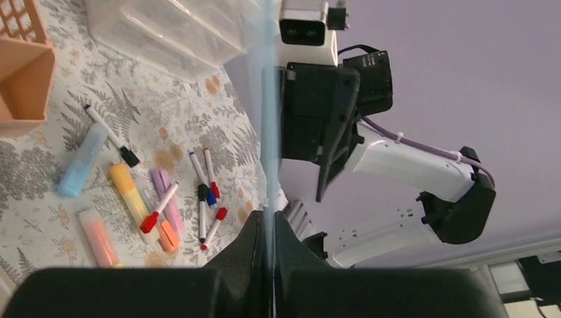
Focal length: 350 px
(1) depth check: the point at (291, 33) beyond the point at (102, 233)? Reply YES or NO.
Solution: NO
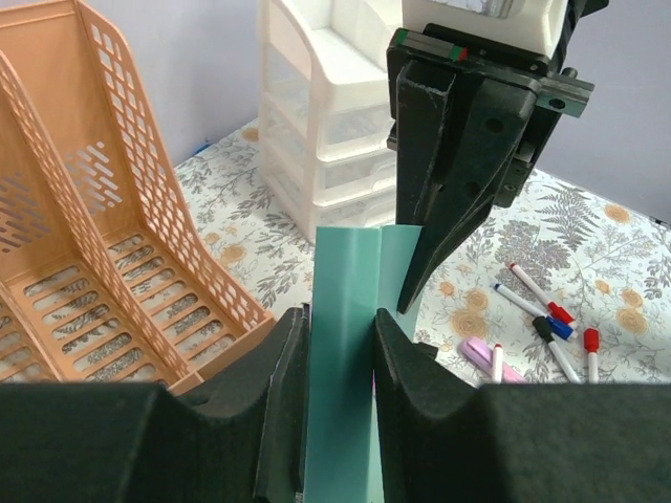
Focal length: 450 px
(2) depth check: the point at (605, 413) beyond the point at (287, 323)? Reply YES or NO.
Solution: NO
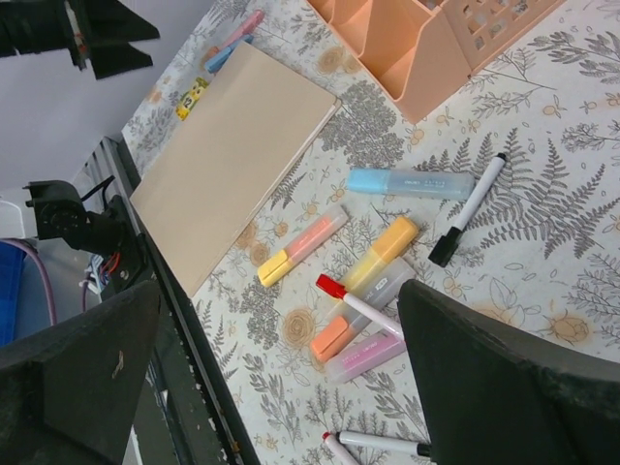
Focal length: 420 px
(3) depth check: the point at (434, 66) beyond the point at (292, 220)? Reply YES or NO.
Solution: NO
